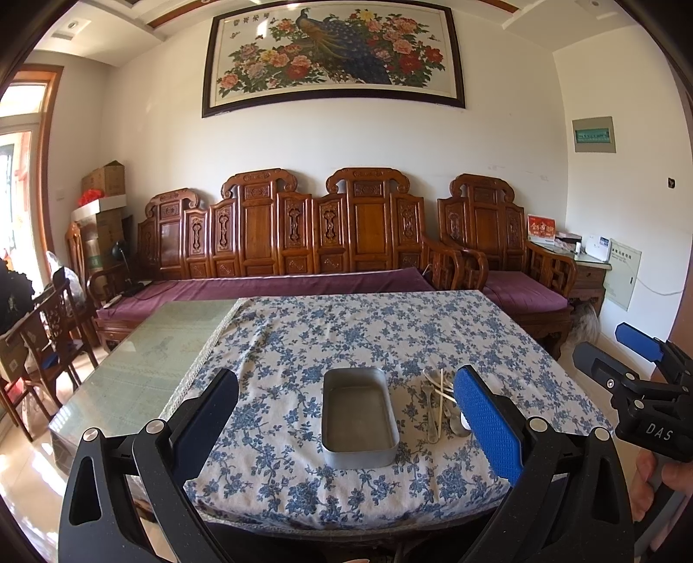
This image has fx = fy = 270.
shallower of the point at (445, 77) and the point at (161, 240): the point at (445, 77)
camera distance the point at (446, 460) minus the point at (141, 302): -3 feet
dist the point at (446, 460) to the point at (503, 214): 6 feet
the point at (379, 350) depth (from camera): 2 feet
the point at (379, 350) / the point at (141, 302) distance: 5 feet
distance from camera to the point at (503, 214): 5 feet
